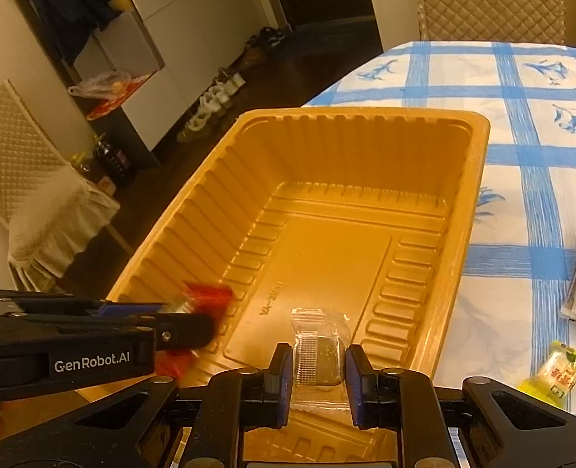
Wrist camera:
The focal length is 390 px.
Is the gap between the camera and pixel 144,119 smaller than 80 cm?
no
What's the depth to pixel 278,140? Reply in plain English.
It's about 35 cm away.
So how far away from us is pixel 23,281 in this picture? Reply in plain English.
Looks like 129 cm.
